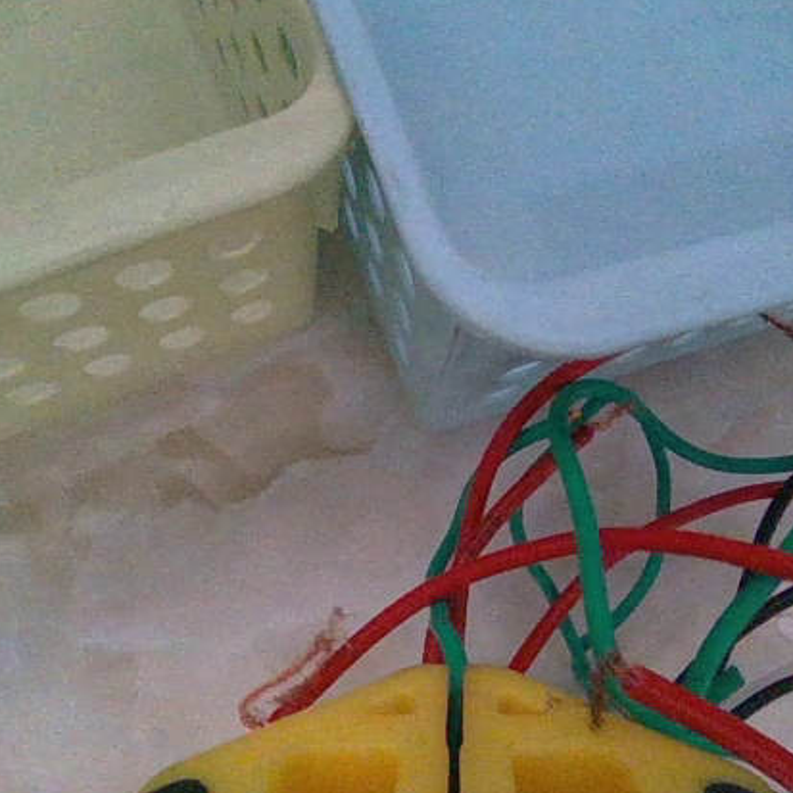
How far left or right of the fingertips is the pale yellow perforated basket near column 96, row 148?
(a) left by 8.6 centimetres (b) right by 8.6 centimetres
-> a
How big a vertical shift, in the tool frame, aims the gripper at the pale yellow perforated basket?
(a) down by 5.3 centimetres (b) up by 5.3 centimetres
-> b
I need the approach-axis distance from the fingertips to the pale yellow perforated basket.
(a) 48.0 centimetres (b) 24.0 centimetres (c) 12.0 centimetres
-> c
